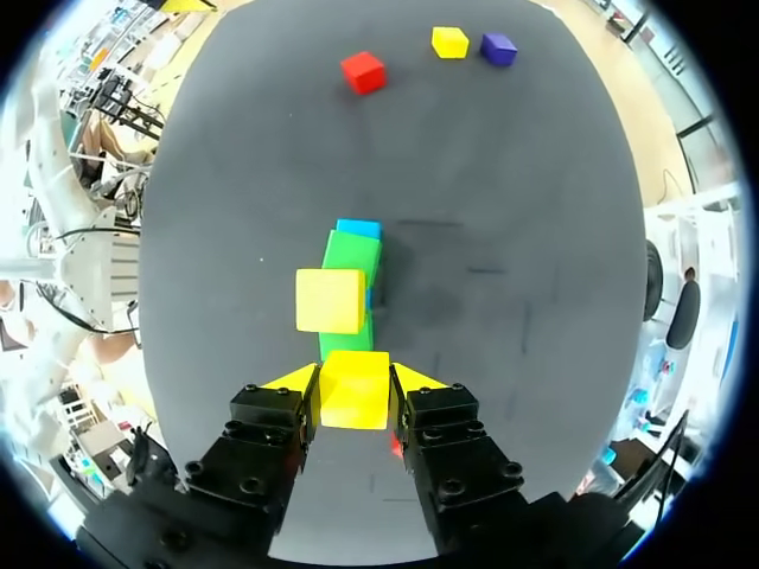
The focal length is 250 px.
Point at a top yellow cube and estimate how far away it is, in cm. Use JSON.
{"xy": [330, 295], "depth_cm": 11.5}
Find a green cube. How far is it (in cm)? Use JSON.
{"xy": [349, 251], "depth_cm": 14.4}
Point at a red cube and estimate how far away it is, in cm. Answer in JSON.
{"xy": [362, 68], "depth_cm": 17.0}
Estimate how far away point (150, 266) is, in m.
0.239
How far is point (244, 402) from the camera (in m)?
0.062
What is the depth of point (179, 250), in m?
0.230
